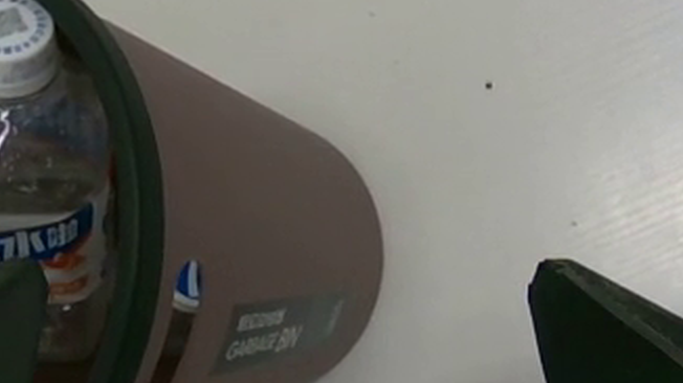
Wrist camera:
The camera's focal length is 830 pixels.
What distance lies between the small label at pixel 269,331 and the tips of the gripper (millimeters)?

177mm

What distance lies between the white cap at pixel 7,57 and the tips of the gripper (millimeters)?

140mm

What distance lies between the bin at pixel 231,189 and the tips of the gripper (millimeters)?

137mm

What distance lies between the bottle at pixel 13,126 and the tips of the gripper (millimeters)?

150mm

